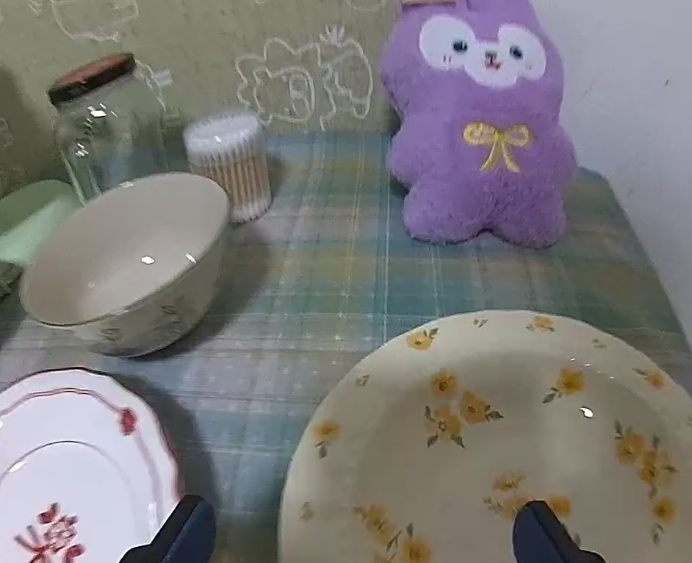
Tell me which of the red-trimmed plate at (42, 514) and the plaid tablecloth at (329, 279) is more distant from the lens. the plaid tablecloth
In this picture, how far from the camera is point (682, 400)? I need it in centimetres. 17.6cm
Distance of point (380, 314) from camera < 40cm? yes
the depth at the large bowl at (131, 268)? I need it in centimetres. 26.8cm
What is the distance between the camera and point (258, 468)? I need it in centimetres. 20.1cm
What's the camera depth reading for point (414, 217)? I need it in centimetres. 31.1cm
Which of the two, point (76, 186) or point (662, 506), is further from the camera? point (76, 186)
